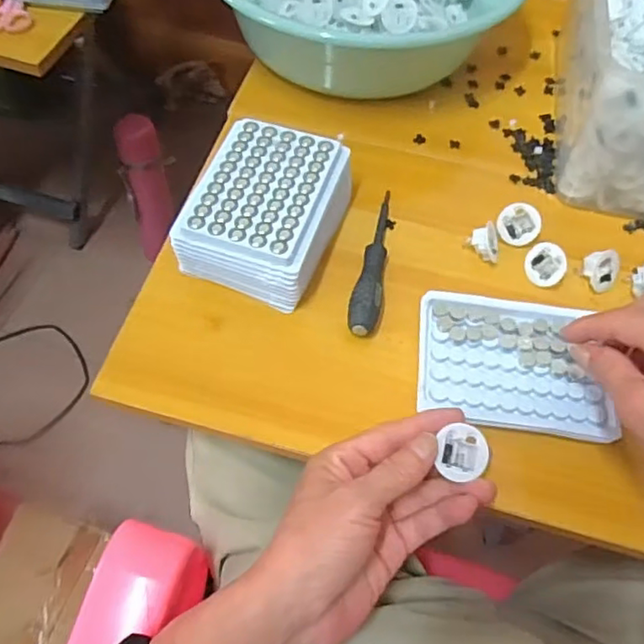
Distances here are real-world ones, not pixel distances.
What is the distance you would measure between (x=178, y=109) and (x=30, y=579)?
0.840 meters

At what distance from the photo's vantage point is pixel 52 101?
1138 millimetres

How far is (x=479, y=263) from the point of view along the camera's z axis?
480 millimetres

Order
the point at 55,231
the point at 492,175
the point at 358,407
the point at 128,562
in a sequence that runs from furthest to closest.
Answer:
the point at 55,231 → the point at 492,175 → the point at 358,407 → the point at 128,562

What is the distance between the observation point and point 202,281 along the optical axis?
1.485 ft

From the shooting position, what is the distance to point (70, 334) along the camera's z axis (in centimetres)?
97.9

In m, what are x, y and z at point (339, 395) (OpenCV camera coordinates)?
(0.012, 0.051, 0.426)

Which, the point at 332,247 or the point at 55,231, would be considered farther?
the point at 55,231

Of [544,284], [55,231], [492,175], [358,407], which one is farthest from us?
[55,231]

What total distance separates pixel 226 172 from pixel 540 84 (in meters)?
0.331

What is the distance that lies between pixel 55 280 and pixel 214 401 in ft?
2.269

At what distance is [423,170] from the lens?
52.5 cm

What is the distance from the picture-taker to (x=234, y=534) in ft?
1.335

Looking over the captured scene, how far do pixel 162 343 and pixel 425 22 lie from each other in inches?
14.73

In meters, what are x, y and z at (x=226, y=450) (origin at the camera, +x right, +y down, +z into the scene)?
(-0.068, 0.091, 0.427)

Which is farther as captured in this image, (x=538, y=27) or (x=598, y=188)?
(x=538, y=27)

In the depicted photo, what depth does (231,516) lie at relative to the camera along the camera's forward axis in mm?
410

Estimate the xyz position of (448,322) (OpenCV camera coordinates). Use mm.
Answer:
(89, 1, 432)

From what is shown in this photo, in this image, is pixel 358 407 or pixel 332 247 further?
pixel 332 247

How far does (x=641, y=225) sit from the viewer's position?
50.8 centimetres

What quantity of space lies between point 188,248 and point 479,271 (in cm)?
22.4

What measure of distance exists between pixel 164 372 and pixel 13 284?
0.668 meters

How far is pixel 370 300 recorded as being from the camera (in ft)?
1.414
